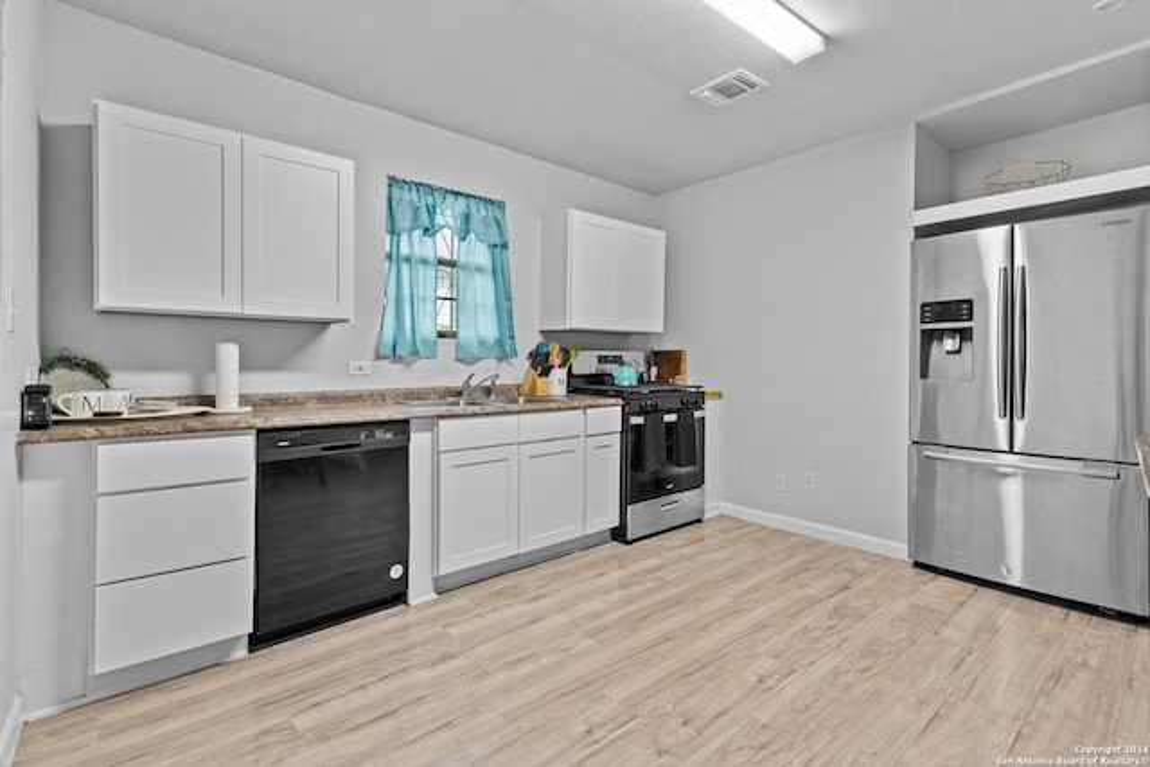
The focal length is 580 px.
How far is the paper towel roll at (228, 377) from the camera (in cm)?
263.7
